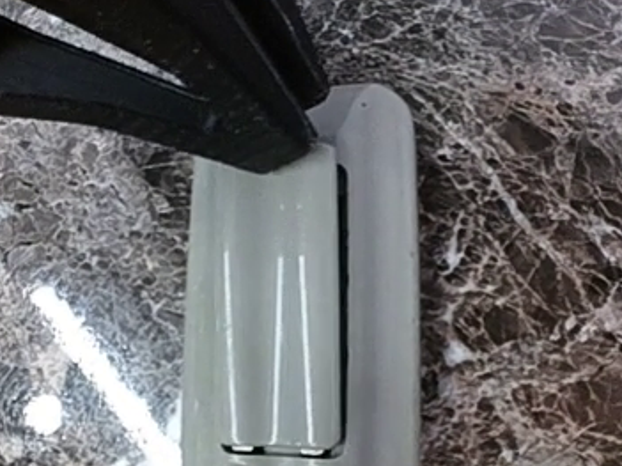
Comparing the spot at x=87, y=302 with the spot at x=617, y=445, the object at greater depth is the spot at x=87, y=302.
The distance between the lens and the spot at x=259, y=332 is eleven centimetres.
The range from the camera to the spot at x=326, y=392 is ten centimetres.
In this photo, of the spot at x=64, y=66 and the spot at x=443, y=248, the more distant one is the spot at x=443, y=248.
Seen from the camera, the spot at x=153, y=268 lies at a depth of fifteen centimetres.
